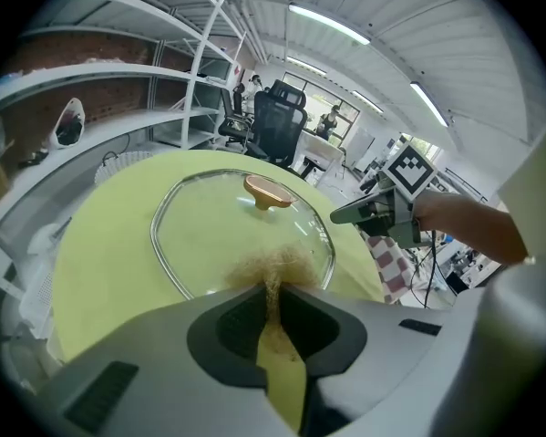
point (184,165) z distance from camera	0.27 meters.
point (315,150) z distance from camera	1.63 meters.
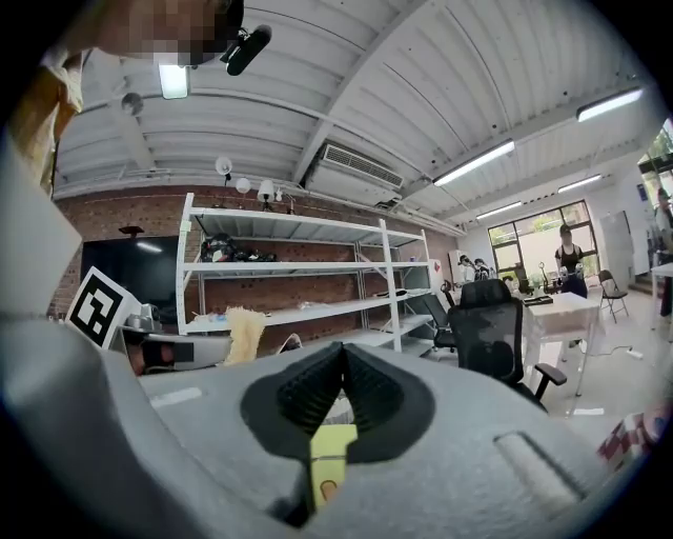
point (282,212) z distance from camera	1.99 meters.
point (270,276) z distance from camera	1.76 meters.
